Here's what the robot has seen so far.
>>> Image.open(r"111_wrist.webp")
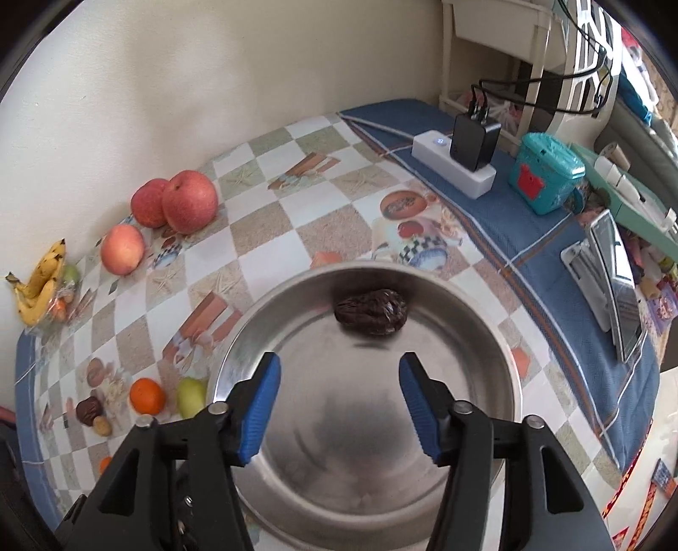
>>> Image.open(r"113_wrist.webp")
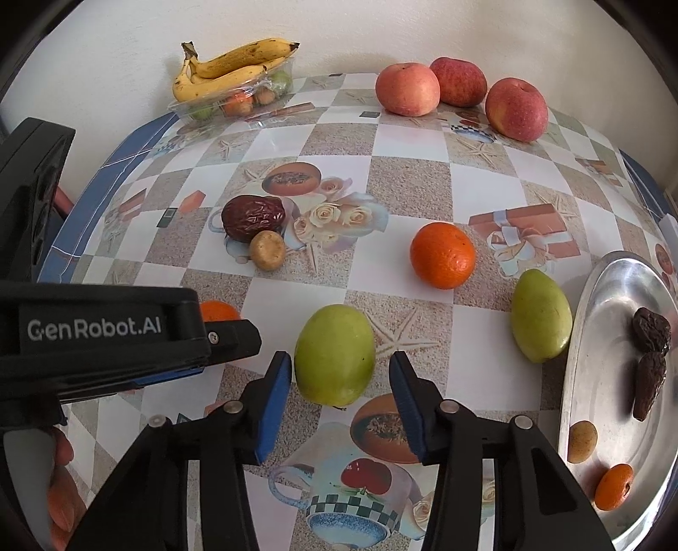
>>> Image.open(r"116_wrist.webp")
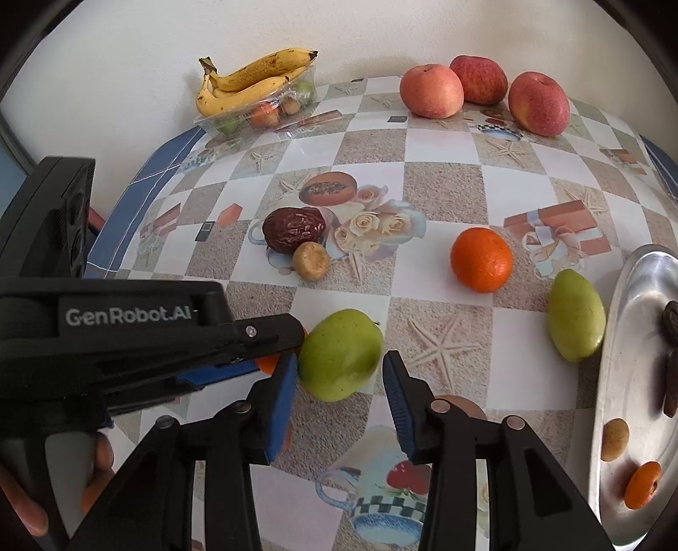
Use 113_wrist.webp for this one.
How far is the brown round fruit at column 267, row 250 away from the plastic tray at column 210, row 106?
I'd say 29.0 cm.
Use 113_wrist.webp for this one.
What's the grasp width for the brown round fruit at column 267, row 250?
Somewhere near 2.3 cm.
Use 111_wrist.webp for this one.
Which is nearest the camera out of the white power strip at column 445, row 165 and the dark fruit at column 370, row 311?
The dark fruit, I think.
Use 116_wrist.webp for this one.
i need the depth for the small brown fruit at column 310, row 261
16.5 cm.
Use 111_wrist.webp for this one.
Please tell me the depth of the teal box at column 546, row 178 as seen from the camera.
Close to 20.8 cm.
